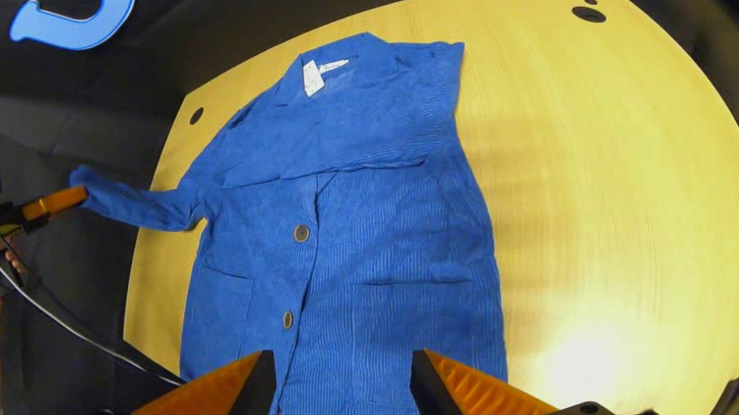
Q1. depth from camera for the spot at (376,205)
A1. 33.9 centimetres.

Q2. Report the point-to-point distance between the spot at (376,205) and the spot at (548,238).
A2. 18.1 centimetres.

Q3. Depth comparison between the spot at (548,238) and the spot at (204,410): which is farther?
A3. The spot at (548,238).

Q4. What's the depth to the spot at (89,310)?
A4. 68.7 centimetres.

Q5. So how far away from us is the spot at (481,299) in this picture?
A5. 24.8 centimetres.

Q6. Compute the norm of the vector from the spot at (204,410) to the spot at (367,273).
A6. 24.0 centimetres.

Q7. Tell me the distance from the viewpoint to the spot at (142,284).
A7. 53.9 centimetres.

